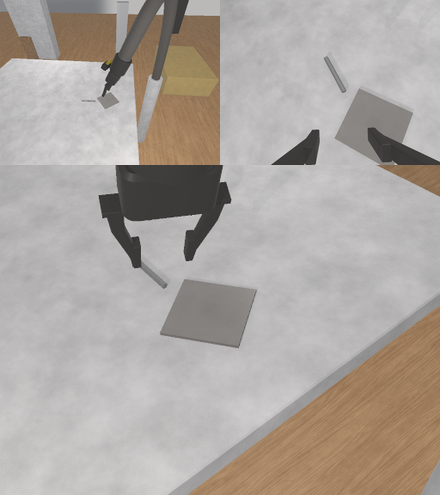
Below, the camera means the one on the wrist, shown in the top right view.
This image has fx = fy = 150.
[INFO] lens-to-surface at (x=406, y=106) distance (m): 0.235
[INFO] the surface at (x=349, y=36) compared to the tile near (x=372, y=116), nearer: tile near (x=372, y=116)
[INFO] lens-to-surface at (x=366, y=44) distance (m): 0.281
[INFO] the surface at (x=397, y=11) z-depth (m): 0.299
[INFO] distance between the tile near (x=372, y=116) and the surface at (x=349, y=36) (m): 0.159
